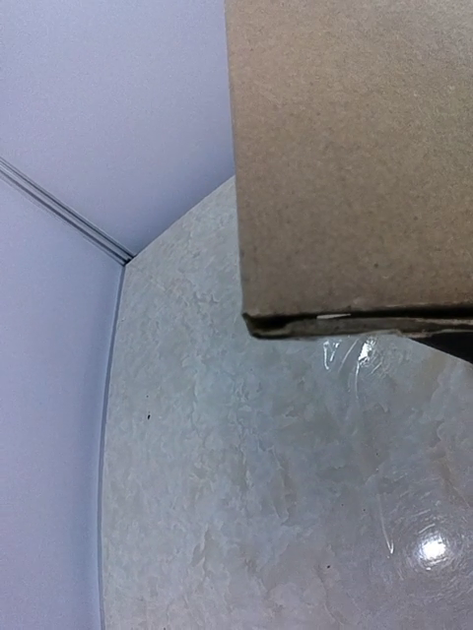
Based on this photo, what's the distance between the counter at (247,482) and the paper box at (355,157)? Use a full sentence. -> Taking depth into account, the counter at (247,482) and the paper box at (355,157) are 13.4 inches apart.
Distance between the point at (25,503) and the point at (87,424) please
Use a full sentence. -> The actual distance between the point at (25,503) and the point at (87,424) is close to 7.7 inches.
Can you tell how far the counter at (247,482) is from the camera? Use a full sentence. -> Seen from the camera, the counter at (247,482) lies at a depth of 12.9 inches.
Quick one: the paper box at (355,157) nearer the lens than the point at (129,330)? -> Yes
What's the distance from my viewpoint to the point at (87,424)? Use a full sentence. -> The point at (87,424) appears at a camera distance of 22.1 inches.
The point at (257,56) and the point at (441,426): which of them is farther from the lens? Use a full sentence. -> Of the point at (257,56) and the point at (441,426), the one sitting further away is the point at (441,426).
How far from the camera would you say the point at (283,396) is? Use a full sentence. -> The point at (283,396) has a depth from the camera of 14.0 inches.
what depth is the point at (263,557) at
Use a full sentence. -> The estimated depth of the point at (263,557) from the camera is 10.7 inches.
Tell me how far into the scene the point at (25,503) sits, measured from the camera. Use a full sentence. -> The distance from the camera to the point at (25,503) is 15.2 inches.
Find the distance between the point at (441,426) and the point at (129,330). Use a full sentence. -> Going straight from the point at (441,426) to the point at (129,330) covers 22.0 inches.
